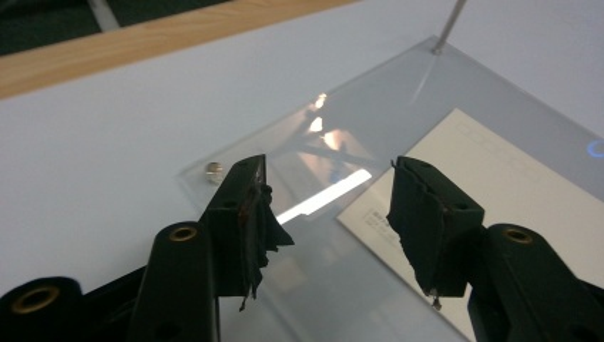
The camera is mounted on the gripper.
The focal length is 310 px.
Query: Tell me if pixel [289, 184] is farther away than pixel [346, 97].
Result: no
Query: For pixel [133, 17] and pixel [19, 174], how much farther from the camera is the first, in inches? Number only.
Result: 46.0
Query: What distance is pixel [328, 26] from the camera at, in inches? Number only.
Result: 11.1
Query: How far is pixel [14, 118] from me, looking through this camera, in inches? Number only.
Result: 7.6
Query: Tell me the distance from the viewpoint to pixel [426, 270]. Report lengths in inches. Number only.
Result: 3.2
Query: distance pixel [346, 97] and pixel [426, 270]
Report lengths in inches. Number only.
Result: 6.7
